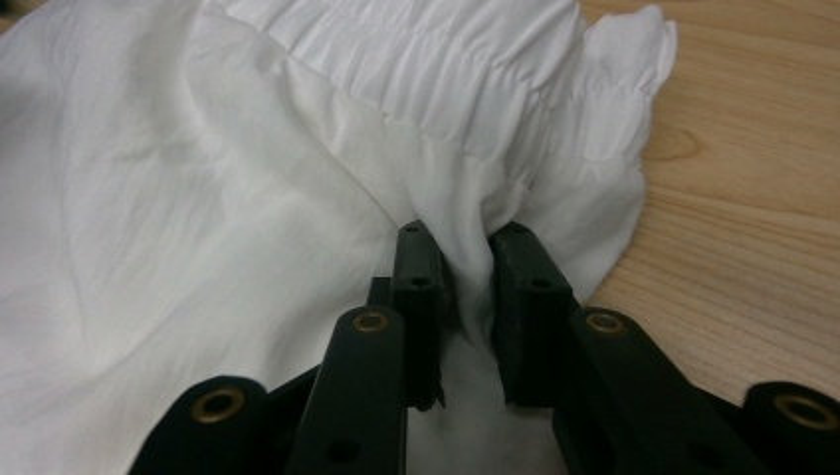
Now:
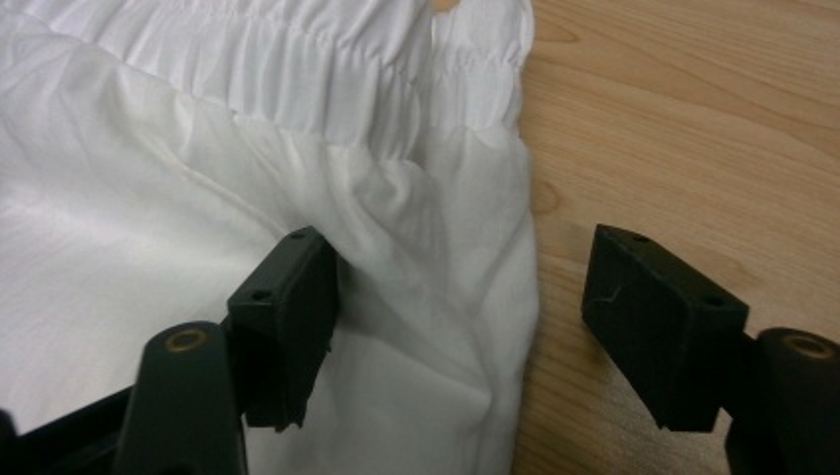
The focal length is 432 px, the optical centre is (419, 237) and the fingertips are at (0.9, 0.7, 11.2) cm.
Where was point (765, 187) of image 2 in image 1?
out of view
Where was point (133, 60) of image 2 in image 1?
[300, 54]
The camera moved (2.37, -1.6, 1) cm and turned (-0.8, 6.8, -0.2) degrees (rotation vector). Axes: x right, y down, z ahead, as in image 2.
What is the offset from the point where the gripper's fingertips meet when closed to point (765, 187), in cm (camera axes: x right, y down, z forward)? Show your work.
In image 1: out of view, so can't triangulate
Depth by eye ≈ 12.0 cm
Right of the camera = (x - centre x) × depth / focal length = (765 - 419) × 12.0 / 432 = 9.6 cm
Down from the camera = (y - centre y) × depth / focal length = (187 - 237) × 12.0 / 432 = -1.4 cm
From the fingertips = (right, down, depth) - fingertips = (9.6, -1.4, 12.0) - (0.9, 0.7, 11.2) = (8.7, -2.1, 0.8) cm
Between the fingers? no
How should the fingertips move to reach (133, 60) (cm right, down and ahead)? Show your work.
In image 1: (300, 54)
Lens distortion: small
With the camera's turn undone = (300, 54) rotated by (0.8, -6.8, 0.2) degrees = (242, 39)
Parallax in x = 242 - 133 = 109 px
Pixels from centre = 242 - 419 = -177 px
Depth = (focal length × move right - pixels from centre × move ahead) / parallax = (432 × 2.37 - (-177) × 1) / 109 = (1023.84 - (-177)) / 109 = 1200.84 / 109 = 11.0 cm
Right of the camera = (x - centre x) × depth / focal length = (133 - 419) × 11.0 / 432 = -7.3 cm
Down from the camera = (y - centre y) × depth / focal length = (60 - 237) × 11.0 / 432 = -4.5 cm
From the fingertips = (right, down, depth) - fingertips = (-7.3, -4.5, 11.0) - (0.9, 0.7, 11.2) = (-8.2, -5.2, -0.2) cm
Between the fingers? no
